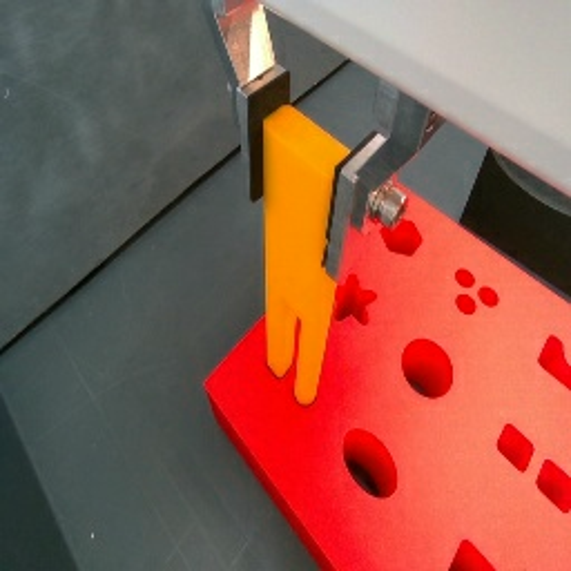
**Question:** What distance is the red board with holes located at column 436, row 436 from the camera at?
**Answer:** 22.3cm

